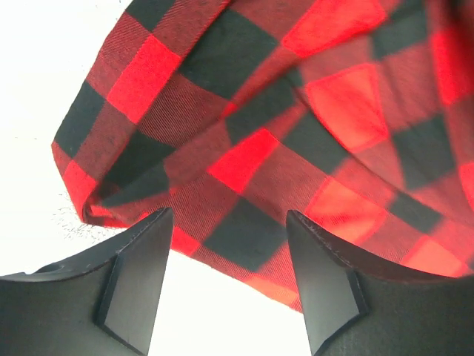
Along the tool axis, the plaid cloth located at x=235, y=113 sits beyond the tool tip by 0.046 m.
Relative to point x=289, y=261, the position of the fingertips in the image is higher.
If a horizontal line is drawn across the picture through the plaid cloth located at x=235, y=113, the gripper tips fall below it.
